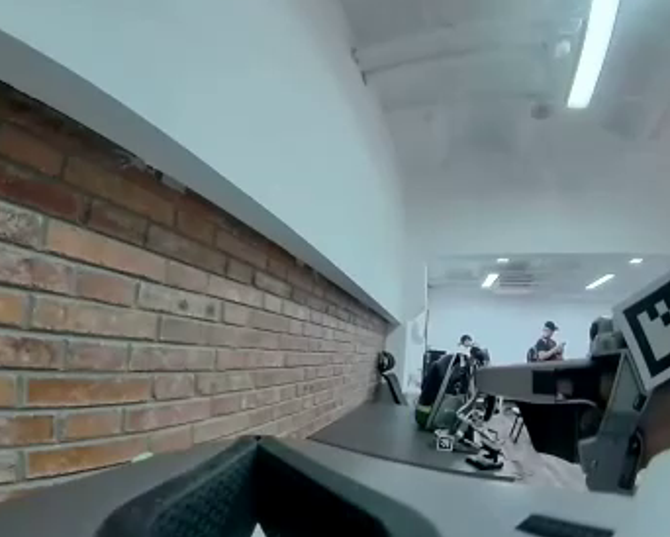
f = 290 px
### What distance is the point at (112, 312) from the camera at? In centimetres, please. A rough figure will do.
about 39 centimetres

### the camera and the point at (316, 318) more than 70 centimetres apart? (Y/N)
Y

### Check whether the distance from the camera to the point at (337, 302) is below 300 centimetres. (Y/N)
Y

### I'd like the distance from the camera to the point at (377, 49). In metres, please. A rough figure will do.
about 1.59 metres

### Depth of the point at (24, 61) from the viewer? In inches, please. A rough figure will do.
about 7 inches

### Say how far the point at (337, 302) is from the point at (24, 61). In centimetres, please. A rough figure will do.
about 141 centimetres

